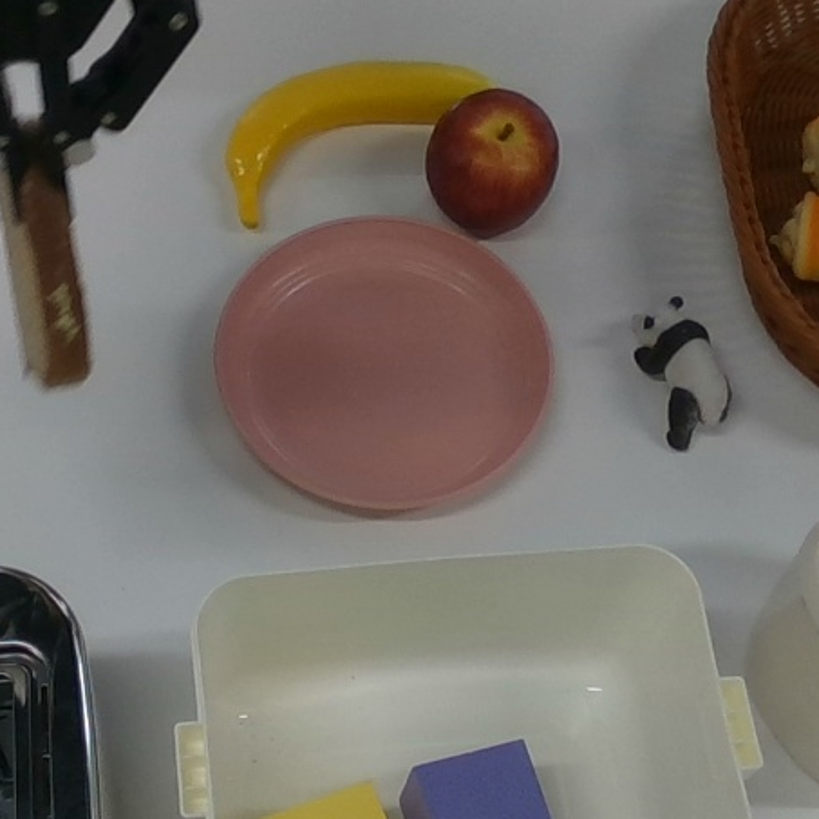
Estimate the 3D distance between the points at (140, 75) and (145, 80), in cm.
0.3
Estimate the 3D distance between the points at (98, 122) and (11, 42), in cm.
4.5
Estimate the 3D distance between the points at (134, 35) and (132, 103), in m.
0.02
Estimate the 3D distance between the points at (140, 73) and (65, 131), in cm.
3.7
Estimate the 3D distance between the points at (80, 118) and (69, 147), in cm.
1.4
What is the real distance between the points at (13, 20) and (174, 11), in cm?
5.5
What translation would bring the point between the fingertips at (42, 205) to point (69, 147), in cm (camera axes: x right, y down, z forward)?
1.5, -1.5, -3.0
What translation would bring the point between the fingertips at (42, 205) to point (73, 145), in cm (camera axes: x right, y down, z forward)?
1.6, -1.6, -3.0
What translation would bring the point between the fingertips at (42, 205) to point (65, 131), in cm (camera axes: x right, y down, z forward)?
1.5, -1.8, -4.3
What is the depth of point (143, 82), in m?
0.58
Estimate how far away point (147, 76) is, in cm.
57.5
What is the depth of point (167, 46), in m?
0.57
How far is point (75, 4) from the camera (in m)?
0.55
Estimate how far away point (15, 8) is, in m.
0.55
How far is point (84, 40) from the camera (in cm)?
56.2
